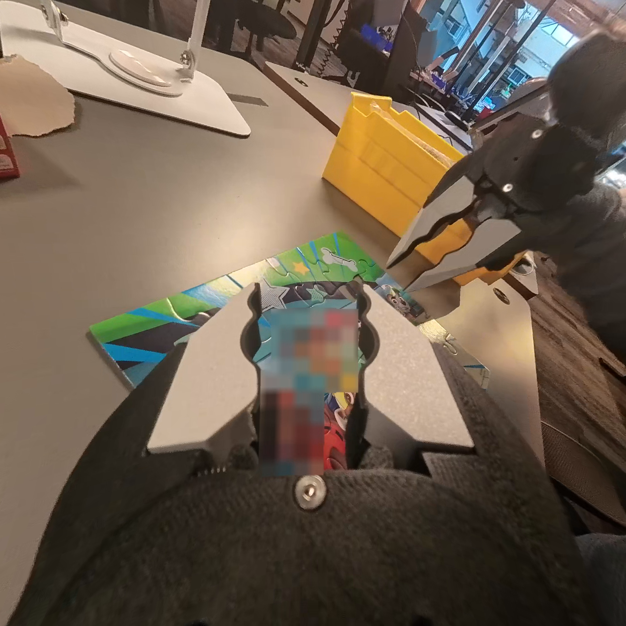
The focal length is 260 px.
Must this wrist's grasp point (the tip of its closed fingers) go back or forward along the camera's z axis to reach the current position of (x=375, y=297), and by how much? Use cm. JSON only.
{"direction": "back", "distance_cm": 3.3}

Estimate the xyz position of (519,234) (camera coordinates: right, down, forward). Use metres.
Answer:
(0.170, -0.065, 0.216)

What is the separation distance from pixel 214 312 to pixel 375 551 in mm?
158

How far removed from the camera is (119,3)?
186.6 centimetres

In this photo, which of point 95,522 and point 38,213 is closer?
point 95,522

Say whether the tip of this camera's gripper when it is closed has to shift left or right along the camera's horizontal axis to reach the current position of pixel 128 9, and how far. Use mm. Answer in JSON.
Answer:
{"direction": "left", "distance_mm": 1314}

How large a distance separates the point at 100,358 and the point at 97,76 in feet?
1.030

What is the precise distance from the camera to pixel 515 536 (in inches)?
1.88

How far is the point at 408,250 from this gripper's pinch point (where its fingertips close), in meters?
0.151

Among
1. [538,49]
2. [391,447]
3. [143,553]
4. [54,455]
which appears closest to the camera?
[143,553]

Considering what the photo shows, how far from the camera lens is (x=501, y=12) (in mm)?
4027

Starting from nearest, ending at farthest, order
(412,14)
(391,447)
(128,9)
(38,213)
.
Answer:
(391,447) → (38,213) → (412,14) → (128,9)

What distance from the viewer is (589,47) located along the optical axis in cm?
13.2

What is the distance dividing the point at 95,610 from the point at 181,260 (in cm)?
18.3

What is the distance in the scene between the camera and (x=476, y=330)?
33.1cm

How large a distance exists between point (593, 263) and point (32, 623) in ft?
1.276

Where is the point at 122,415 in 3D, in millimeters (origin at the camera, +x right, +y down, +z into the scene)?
(-49, 26, 68)

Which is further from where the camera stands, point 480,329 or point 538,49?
point 538,49

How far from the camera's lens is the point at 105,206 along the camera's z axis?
0.186 meters

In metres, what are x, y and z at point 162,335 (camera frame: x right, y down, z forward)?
(-0.087, 0.013, 0.152)

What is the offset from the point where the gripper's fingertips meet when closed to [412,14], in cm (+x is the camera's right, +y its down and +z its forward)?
(61.4, -182.6, 146.8)

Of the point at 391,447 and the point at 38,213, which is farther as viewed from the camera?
the point at 38,213

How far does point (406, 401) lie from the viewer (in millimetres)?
72

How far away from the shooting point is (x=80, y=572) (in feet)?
0.143

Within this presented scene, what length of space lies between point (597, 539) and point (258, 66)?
3.228 m

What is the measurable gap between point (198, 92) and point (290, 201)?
0.701 ft

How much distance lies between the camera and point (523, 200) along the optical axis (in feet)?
0.693
